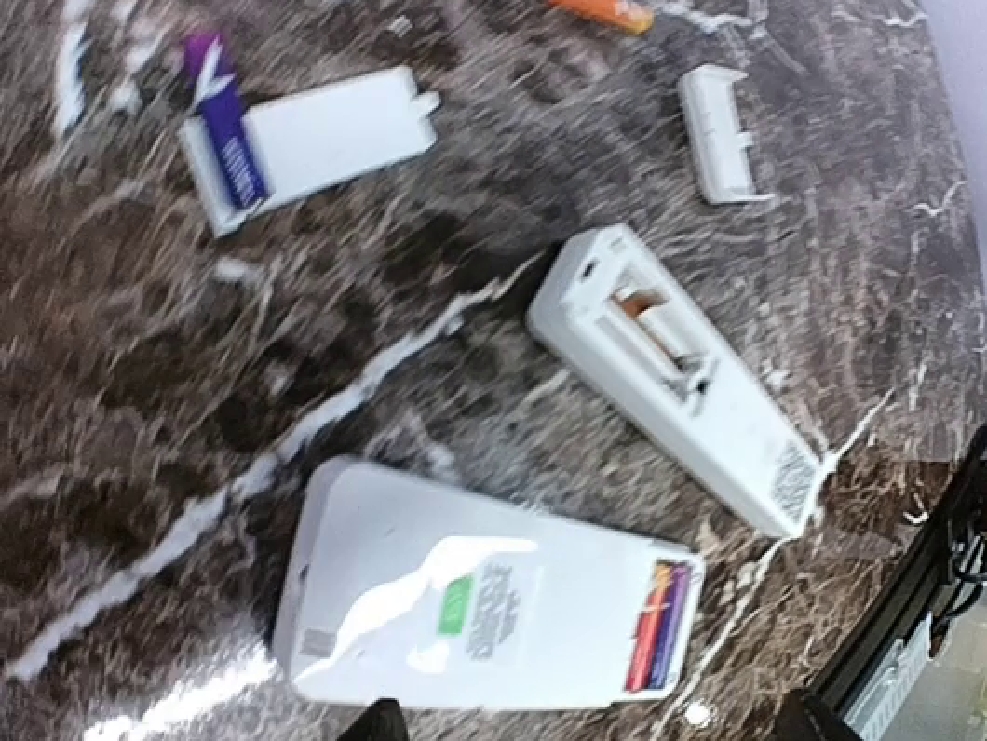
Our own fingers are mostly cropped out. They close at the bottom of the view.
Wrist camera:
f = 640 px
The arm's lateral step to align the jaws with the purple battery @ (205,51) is 8.4 centimetres left.
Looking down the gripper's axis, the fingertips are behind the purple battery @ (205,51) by 6.6 centimetres.
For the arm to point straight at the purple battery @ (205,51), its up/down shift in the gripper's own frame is 11.0 centimetres up.
